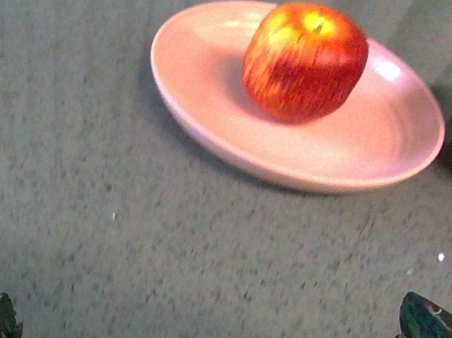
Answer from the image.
> Edge to edge, how wide is the apple at [305, 58]? (in centimeters) Format: JSON
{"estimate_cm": 6.7}
> How far is the plate at [382, 138] from me, looking through this camera? (in centimeters) Format: JSON
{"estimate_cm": 30.6}
